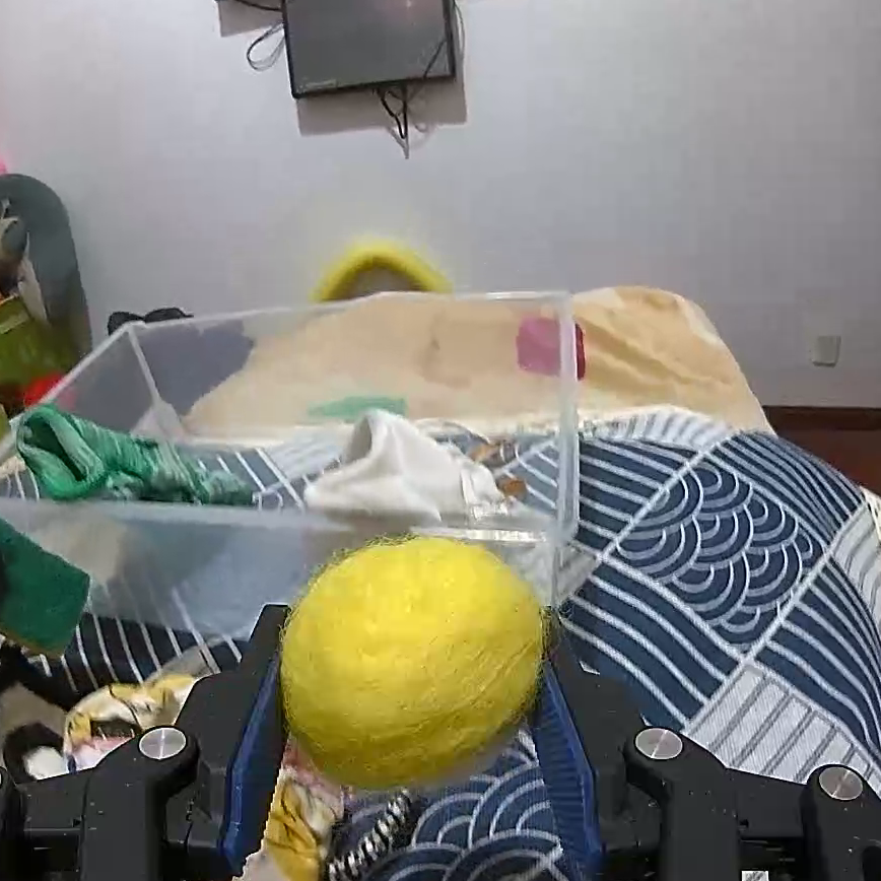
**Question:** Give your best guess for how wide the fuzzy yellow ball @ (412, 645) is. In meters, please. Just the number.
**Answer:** 0.043

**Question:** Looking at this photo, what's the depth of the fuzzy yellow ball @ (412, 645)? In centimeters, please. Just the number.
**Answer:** 9.3

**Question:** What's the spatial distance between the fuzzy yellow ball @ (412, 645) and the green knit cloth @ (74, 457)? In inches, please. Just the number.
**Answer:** 7.1

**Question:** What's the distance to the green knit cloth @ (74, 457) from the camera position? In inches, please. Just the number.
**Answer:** 8.5

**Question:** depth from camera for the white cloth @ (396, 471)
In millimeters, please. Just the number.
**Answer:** 191

